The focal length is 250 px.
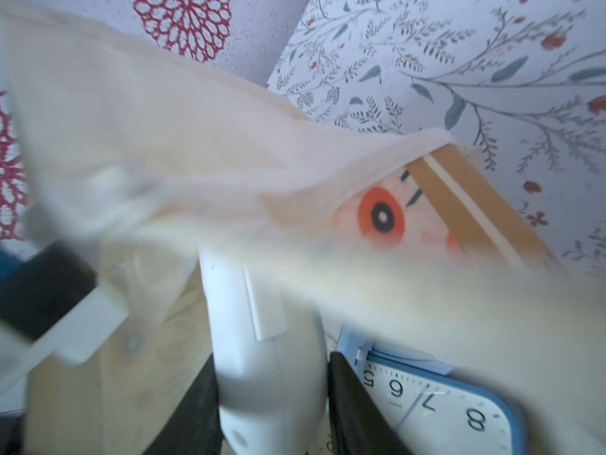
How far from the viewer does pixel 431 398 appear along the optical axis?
19.1cm

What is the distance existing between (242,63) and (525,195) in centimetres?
50.3

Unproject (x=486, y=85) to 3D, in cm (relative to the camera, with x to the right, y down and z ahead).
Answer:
(18.3, -13.4, 27.5)

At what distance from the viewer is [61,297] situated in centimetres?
9.9

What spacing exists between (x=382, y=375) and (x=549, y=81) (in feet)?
0.92

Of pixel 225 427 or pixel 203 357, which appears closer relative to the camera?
pixel 225 427

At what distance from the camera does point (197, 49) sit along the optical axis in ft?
1.44

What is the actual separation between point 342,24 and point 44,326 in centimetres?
50.5

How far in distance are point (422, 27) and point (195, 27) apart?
14.26 inches

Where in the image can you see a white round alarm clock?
(266,406)

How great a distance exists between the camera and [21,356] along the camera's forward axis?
88mm

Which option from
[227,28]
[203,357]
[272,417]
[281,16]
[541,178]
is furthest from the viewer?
[281,16]

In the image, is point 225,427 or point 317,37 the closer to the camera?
point 225,427

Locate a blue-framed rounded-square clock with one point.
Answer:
(439,406)

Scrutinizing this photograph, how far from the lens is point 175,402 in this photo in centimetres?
16.5

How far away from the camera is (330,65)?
0.41 meters

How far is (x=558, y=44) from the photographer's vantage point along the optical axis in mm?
253

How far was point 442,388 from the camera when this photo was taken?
192 millimetres

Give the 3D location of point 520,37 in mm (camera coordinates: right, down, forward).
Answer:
(211, -174, 271)
